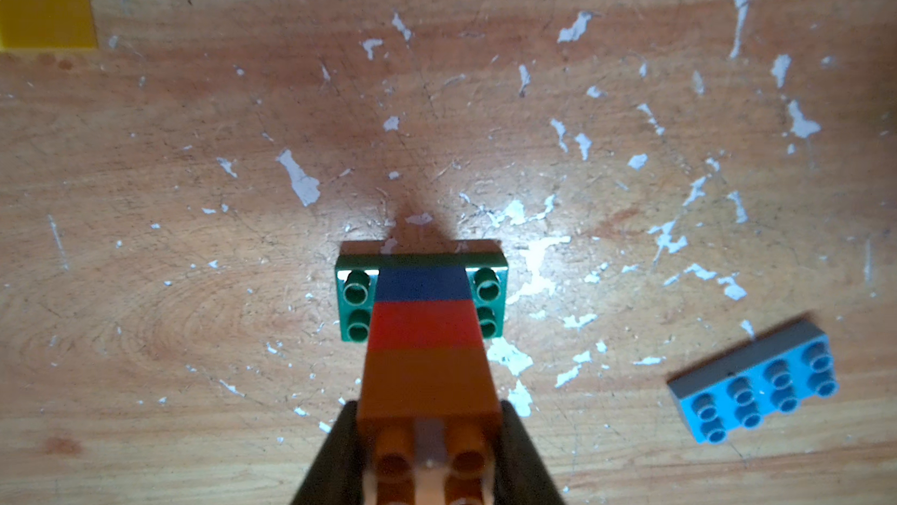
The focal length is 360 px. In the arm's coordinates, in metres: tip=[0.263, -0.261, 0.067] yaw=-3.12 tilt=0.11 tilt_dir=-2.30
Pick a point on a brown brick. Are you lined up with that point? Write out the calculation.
Brown brick: at (427, 385)
Spot straight below the gripper: (424, 417)
Gap right in the picture ≈ 0.000 m
Gap up in the picture ≈ 0.015 m
Picture right, in the arm's axes = (cos(yaw), sin(yaw)) = (cos(-3.12), sin(-3.12)) = (-1.000, -0.022)
Picture up, in the arm's axes = (-sin(yaw), cos(yaw)) = (0.022, -1.000)
Move = gap right × picture right + gap up × picture up = 0.000 × (-1.000, -0.022) + 0.015 × (0.022, -1.000) = (0.000, -0.015) m
Target = tip + move = (0.263, -0.261) + (0.000, -0.015) = (0.263, -0.276) m
Length of the move = √(0.000² + (-0.015)²) = 0.015 m
Lined up (within 0.02 m)? 0.015 < 0.02, so yes
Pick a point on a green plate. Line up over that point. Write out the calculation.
Green plate: at (355, 291)
Spot straight below the gripper: (424, 417)
Gap right in the picture ≈ -0.023 m
Gap up in the picture ≈ 0.005 m
Picture right, in the arm's axes = (cos(yaw), sin(yaw)) = (cos(-3.12), sin(-3.12)) = (-1.000, -0.022)
Picture up, in the arm's axes = (-sin(yaw), cos(yaw)) = (0.022, -1.000)
Move = gap right × picture right + gap up × picture up = -0.023 × (-1.000, -0.022) + 0.005 × (0.022, -1.000) = (0.023, -0.004) m
Target = tip + move = (0.263, -0.261) + (0.023, -0.004) = (0.286, -0.265) m
Length of the move = √(0.023² + (-0.004)²) = 0.023 m
Lined up before moving (within 0.02 m)? 0.023 ≥ 0.02, so no
